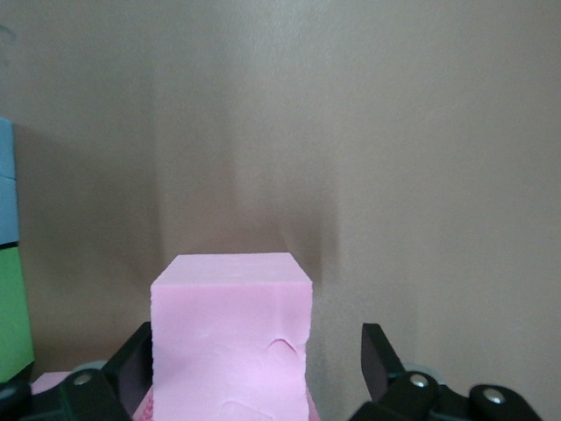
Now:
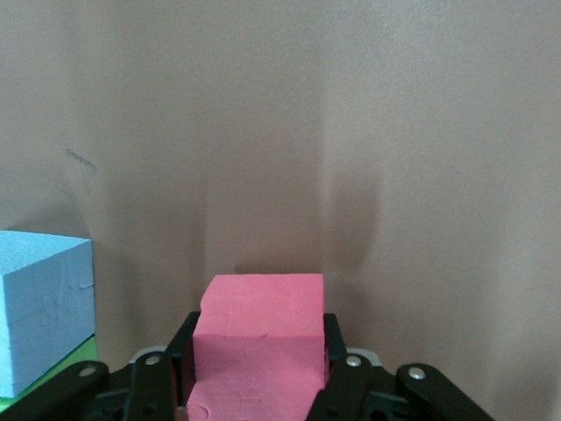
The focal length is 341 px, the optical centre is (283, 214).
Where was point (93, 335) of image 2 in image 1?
[15, 244]
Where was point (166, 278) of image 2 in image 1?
[109, 162]
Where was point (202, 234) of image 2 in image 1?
[150, 107]
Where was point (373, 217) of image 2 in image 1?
[325, 79]
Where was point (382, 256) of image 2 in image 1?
[337, 117]
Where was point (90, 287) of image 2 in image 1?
[11, 179]
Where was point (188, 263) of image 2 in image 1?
[136, 142]
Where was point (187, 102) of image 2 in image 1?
out of view
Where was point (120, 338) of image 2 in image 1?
[53, 246]
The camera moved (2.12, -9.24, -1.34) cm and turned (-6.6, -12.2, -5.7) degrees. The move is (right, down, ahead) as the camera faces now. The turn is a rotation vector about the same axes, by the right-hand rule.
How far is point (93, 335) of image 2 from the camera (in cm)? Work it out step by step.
Same point in image 1: (15, 244)
Lens distortion: small
Corrected for the turn = (15, 244) rotated by (6.6, 12.2, 5.7) degrees = (117, 183)
Disparity in y = 183 - 335 = -152 px
Pixels from centre = 183 - 214 = -31 px
Depth = (focal length * move down - pixels from centre * move ahead) / disparity = (341 * (-9.24) - (-31) * (-1.34)) / (-152) = (-3150.84 - 41.54) / (-152) = -3192.38 / (-152) = 21.0 cm
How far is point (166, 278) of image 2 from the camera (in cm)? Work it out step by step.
Same point in image 1: (109, 162)
Lens distortion: small
Corrected for the turn = (109, 162) rotated by (6.6, 12.2, 5.7) degrees = (197, 114)
Disparity in y = 114 - 278 = -164 px
Pixels from centre = 114 - 214 = -100 px
Depth = (focal length * move down - pixels from centre * move ahead) / disparity = (341 * (-9.24) - (-100) * (-1.34)) / (-164) = (-3150.84 - 134) / (-164) = -3284.84 / (-164) = 20.0 cm
